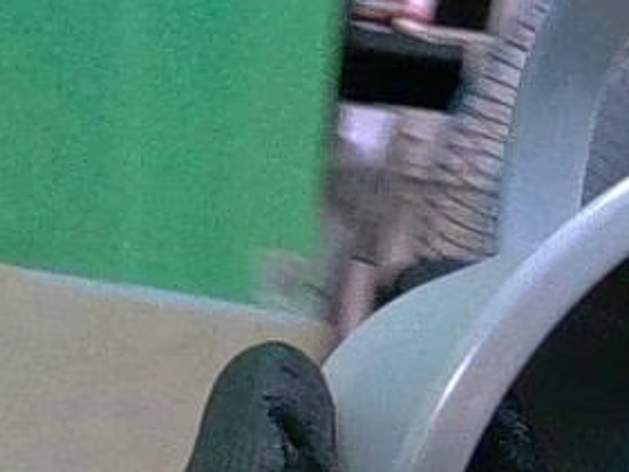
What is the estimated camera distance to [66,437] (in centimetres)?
29.0

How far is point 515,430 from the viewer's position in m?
0.068

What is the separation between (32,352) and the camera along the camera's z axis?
0.338 meters

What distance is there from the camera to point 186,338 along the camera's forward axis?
0.349 m

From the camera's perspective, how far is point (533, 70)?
131 millimetres

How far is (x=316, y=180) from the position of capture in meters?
0.366

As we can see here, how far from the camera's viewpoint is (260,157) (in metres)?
0.366

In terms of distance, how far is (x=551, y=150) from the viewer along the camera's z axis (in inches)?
5.29

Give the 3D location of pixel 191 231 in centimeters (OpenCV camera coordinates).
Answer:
(-5.2, -0.1, 38.4)

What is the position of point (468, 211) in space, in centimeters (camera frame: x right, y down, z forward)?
(7.0, -1.1, 41.9)

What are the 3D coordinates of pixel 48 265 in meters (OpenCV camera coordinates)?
(-0.120, 0.013, 0.406)

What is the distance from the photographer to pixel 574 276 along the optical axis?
65 millimetres
